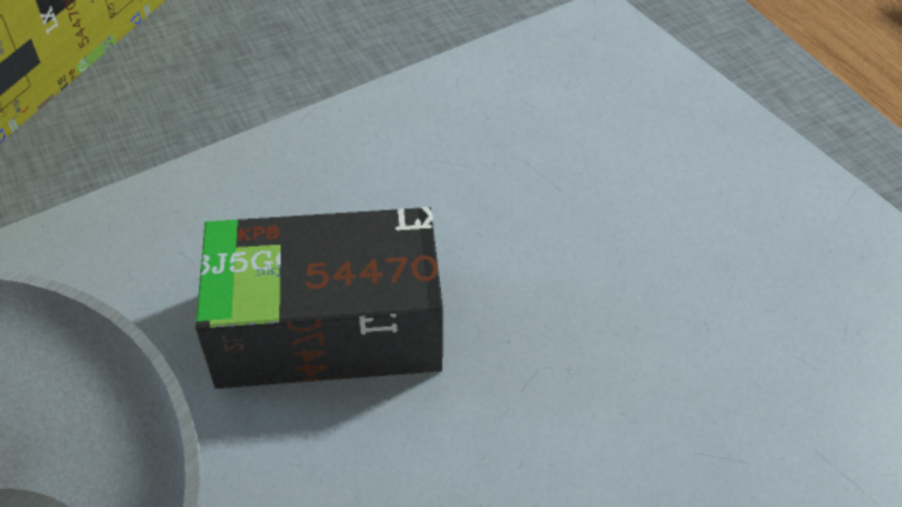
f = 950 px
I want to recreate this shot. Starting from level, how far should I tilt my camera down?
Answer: 50 degrees
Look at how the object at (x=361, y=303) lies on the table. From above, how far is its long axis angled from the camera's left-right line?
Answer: 6 degrees
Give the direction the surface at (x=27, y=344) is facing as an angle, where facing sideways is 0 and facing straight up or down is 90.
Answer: 18 degrees
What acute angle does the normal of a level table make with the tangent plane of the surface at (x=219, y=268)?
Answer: 90 degrees
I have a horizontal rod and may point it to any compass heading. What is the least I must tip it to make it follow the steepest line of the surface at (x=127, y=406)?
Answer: 64 degrees
